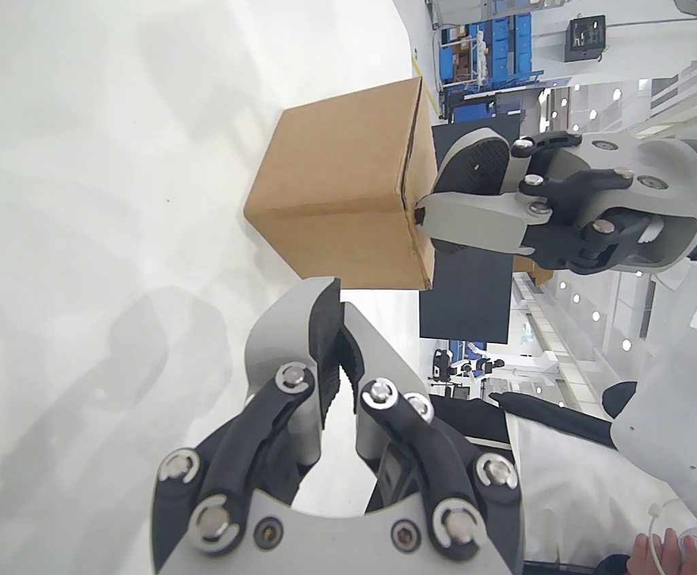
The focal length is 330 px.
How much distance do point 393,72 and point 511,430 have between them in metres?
0.719

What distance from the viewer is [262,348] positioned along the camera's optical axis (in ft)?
0.298

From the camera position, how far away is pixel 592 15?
5500 millimetres

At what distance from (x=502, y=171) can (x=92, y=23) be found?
0.175m

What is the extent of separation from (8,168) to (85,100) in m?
0.034

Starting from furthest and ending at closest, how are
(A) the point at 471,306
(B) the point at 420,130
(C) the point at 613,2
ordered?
(C) the point at 613,2
(A) the point at 471,306
(B) the point at 420,130

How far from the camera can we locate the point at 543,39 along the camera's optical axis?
591.2 cm

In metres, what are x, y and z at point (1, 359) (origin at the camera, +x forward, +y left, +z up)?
(0.076, 0.092, -0.018)

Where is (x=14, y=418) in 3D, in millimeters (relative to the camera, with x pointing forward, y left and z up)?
(78, 92, -35)

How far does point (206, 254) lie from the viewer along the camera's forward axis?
0.146 m

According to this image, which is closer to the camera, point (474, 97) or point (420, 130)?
point (420, 130)

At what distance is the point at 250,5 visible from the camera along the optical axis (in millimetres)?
174

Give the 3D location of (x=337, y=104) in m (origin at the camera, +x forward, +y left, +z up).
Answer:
(0.187, 0.006, 0.103)

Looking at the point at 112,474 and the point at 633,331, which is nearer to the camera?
the point at 112,474

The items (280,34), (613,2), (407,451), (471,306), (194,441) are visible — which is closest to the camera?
(407,451)

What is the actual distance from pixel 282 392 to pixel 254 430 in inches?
0.49

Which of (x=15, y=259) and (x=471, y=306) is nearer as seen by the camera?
(x=15, y=259)

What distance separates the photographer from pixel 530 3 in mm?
5193

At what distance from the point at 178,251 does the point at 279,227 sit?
55 millimetres

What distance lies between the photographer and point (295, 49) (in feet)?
0.712

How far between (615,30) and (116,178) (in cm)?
844.8

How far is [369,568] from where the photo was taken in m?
0.052

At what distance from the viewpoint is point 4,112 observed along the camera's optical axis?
78 millimetres
